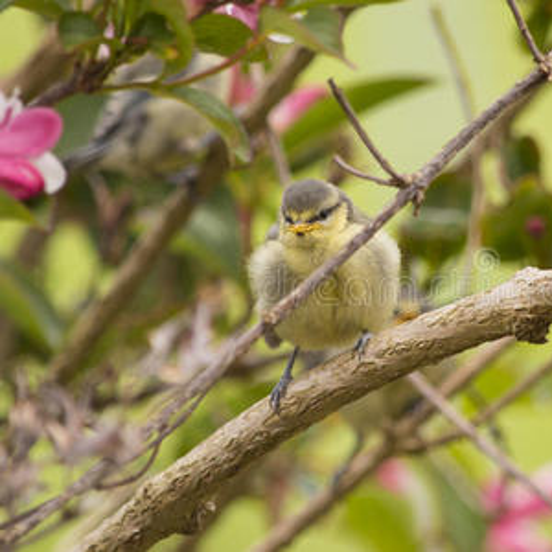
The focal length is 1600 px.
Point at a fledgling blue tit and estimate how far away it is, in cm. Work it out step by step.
Pixel: (335, 295)
Endpoints: (276, 411), (321, 181)
Size in pixels = sqrt((321 - 276)^2 + (411 - 181)^2) = 234 px
Real size ≈ 8.5 cm
Distance = focal length * real size / size in pixels = 1600 * 8.5 / 234 = 58.1 cm
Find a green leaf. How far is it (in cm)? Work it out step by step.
Pixel: (337, 118)
Endpoints: (284, 140), (427, 80)
Size in pixels = sqrt((427 - 284)^2 + (140 - 80)^2) = 155 px
Real size ≈ 6.9 cm
Distance = focal length * real size / size in pixels = 1600 * 6.9 / 155 = 71.2 cm
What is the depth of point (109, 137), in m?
0.741
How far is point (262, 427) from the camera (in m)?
0.497
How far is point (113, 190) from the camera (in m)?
0.739
